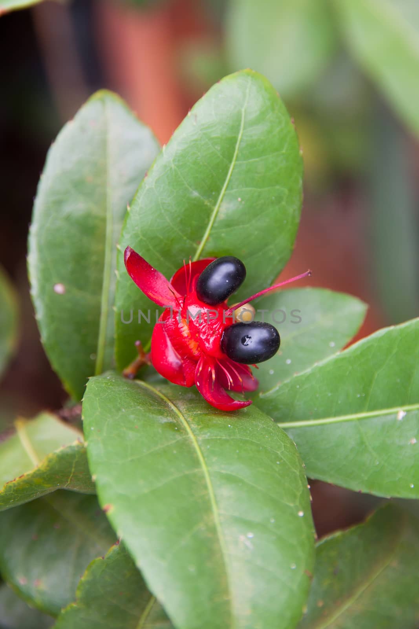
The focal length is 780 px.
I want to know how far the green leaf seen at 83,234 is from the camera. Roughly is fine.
Around 13 centimetres.

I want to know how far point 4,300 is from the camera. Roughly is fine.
Around 17 centimetres.

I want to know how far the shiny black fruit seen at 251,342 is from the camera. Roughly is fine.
Around 10 centimetres.

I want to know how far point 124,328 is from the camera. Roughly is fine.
Around 12 centimetres.

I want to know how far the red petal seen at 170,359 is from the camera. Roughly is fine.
Around 10 centimetres.

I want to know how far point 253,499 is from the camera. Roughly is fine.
Around 9 centimetres.

